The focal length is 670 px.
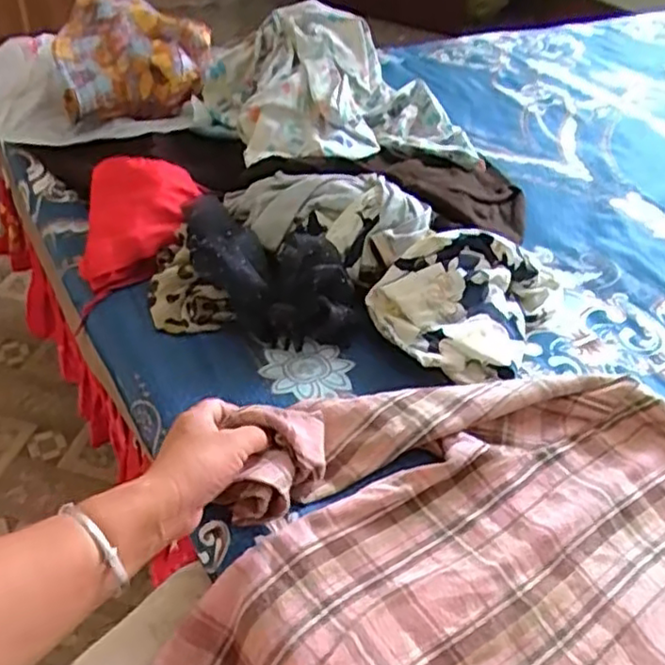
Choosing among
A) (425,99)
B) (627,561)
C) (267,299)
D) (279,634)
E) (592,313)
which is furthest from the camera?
(425,99)

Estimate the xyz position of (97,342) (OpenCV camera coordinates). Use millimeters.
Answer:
(-237, 10, 674)

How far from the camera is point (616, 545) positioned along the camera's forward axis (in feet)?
1.714

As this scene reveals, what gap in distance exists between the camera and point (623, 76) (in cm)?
125.7

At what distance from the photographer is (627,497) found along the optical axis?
0.550m

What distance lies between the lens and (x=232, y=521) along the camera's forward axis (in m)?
0.512

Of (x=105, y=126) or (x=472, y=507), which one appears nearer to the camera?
(x=472, y=507)

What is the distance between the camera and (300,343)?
667 mm

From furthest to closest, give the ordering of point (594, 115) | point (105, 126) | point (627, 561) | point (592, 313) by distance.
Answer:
point (594, 115), point (105, 126), point (592, 313), point (627, 561)

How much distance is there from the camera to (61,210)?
816 mm

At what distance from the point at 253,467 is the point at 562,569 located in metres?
0.247

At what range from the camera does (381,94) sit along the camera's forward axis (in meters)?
0.900

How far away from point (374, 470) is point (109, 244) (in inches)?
14.40

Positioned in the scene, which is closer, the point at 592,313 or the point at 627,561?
the point at 627,561

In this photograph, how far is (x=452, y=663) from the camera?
1.470 feet

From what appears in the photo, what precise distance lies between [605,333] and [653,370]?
64 mm

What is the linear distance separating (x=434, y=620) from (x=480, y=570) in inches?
2.15

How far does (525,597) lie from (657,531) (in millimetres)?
141

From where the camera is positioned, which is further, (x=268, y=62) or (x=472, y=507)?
(x=268, y=62)

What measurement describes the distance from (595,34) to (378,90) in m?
0.779

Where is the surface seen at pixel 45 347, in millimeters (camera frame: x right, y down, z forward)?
(-561, 29, 1309)

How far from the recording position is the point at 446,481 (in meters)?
0.543

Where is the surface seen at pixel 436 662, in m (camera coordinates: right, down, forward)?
(0.070, 0.222, 0.446)
